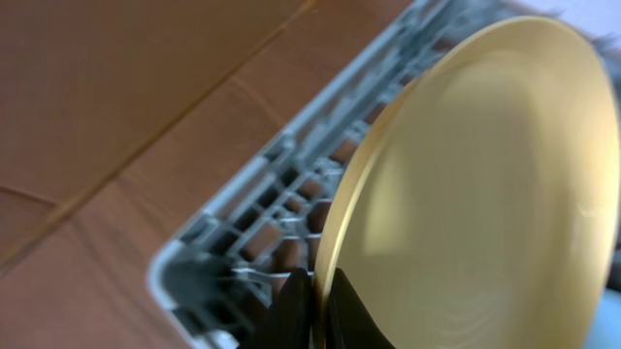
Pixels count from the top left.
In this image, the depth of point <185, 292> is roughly 26 cm.
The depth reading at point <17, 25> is 24 cm.
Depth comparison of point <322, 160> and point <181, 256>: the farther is point <322, 160>.
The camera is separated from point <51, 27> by 26 cm.
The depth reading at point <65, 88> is 30 cm.
